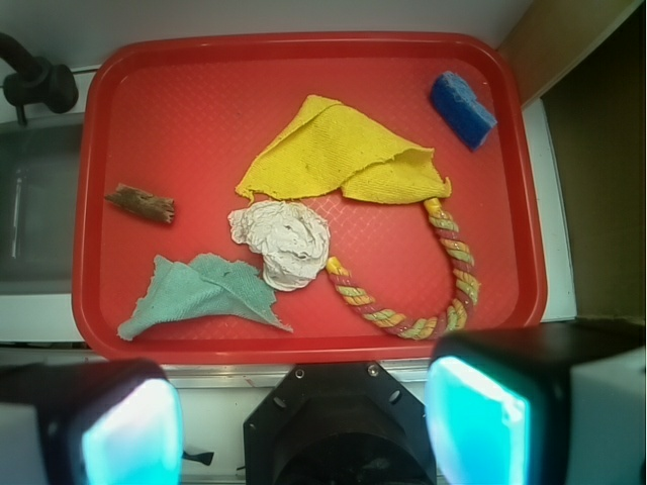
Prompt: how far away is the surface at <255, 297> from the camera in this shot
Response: 27.9 cm

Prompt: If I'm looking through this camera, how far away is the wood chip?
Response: 27.9 cm

